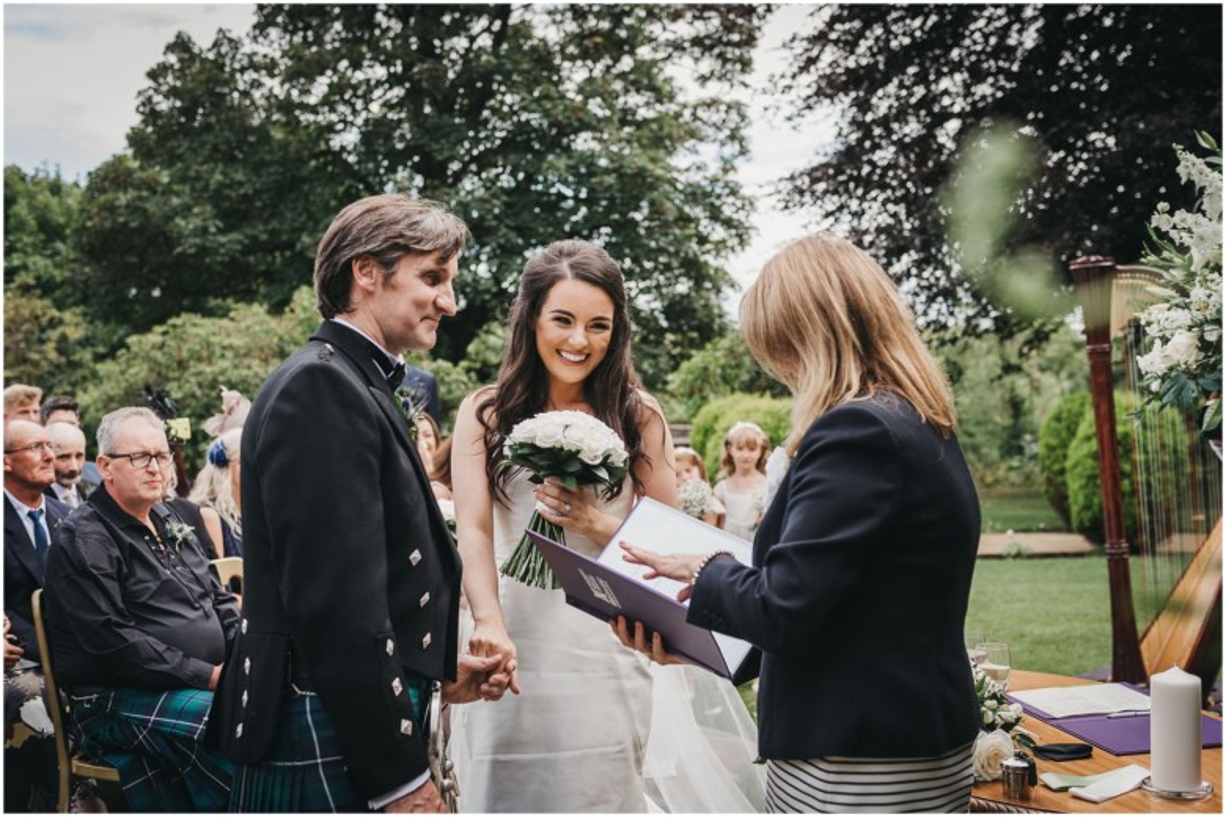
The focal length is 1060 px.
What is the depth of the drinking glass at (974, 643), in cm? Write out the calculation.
Opposite edges: (971, 627), (974, 665)
True size: about 11.2 cm
Apparent size = sqrt((974 - 971)^2 + (665 - 627)^2) = 38 px
Depth = focal length * true size / apparent size = 1060 * 11.2 / 38 = 312.4 cm
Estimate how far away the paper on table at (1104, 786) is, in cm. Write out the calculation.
Opposite edges: (1072, 796), (1149, 772)
True size: about 20.5 cm
Apparent size = sqrt((1149 - 1072)^2 + (796 - 772)^2) = 81 px
Depth = focal length * true size / apparent size = 1060 * 20.5 / 81 = 268.3 cm
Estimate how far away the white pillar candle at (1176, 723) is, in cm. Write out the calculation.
Opposite edges: (1176, 666), (1176, 793)
True size: about 31.2 cm
Apparent size = 793 - 666 = 127 px
Depth = focal length * true size / apparent size = 1060 * 31.2 / 127 = 260.4 cm
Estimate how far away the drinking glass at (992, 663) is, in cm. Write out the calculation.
Opposite edges: (1002, 643), (1002, 688)
True size: about 12.9 cm
Apparent size = 688 - 643 = 45 px
Depth = focal length * true size / apparent size = 1060 * 12.9 / 45 = 303.9 cm
